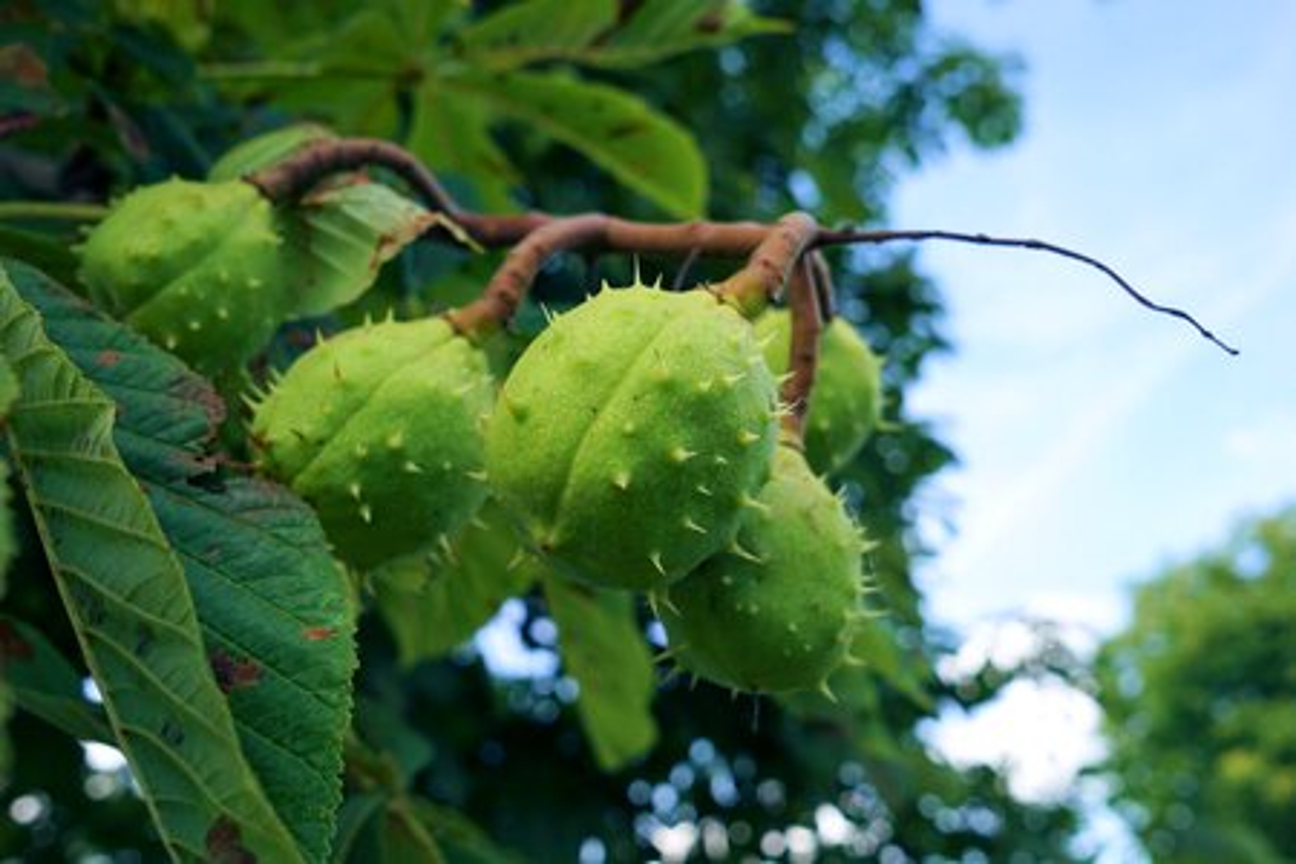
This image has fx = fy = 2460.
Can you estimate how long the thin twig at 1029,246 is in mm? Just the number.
72

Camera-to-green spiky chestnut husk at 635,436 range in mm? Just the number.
368

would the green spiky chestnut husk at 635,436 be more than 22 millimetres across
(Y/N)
Y

